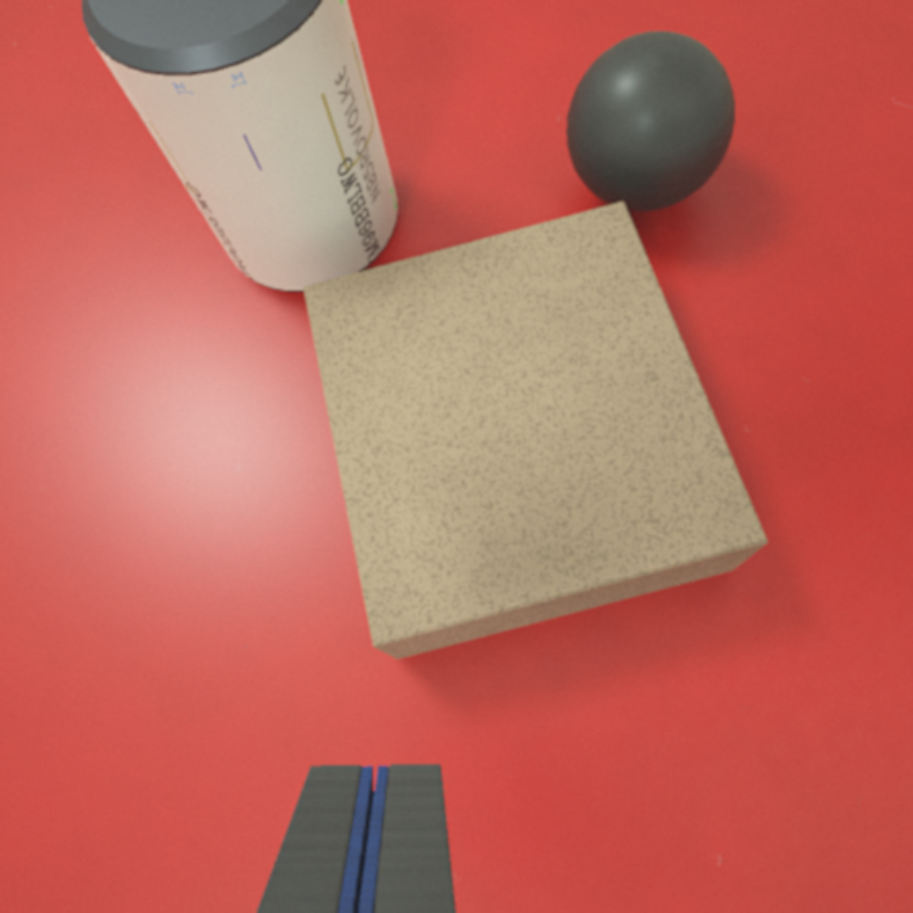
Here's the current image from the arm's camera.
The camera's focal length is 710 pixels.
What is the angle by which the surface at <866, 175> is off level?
about 0 degrees
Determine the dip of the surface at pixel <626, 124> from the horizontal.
about 49 degrees
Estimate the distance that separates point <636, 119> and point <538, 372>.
about 9 cm
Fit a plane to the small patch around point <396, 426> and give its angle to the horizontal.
about 0 degrees
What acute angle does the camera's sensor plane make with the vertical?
about 68 degrees
